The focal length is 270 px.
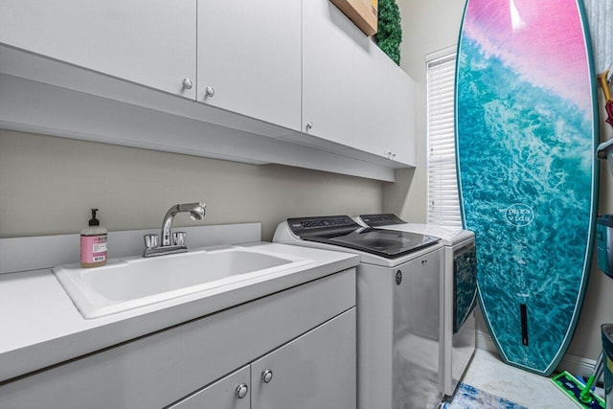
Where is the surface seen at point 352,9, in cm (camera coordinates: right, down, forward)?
(27, -114, 160)

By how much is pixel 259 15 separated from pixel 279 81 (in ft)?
0.88

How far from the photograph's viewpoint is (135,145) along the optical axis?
1.18 metres

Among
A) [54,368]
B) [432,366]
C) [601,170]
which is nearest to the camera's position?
[54,368]

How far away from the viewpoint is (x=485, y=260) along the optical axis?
219 centimetres

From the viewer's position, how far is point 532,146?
6.66 feet

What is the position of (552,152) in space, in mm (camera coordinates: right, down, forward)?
(1743, -367, 1950)

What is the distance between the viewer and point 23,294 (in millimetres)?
706

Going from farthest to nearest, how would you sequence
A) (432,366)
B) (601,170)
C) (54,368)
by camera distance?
(601,170), (432,366), (54,368)

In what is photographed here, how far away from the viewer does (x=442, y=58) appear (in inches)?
100

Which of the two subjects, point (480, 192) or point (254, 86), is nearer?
point (254, 86)

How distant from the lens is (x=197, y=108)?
108 centimetres

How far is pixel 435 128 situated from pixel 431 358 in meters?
2.00

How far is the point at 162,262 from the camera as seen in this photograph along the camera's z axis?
3.65ft

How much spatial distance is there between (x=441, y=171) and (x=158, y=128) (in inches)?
93.5

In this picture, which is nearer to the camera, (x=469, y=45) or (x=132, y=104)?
(x=132, y=104)

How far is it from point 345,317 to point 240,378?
0.52 m

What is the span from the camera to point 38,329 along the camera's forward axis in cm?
50

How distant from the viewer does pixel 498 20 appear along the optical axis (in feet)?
7.07

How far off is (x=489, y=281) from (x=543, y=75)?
5.15ft

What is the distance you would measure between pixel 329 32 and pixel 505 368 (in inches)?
103

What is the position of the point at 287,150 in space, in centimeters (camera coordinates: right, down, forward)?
(-11, -33, 168)

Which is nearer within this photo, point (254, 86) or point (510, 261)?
point (254, 86)
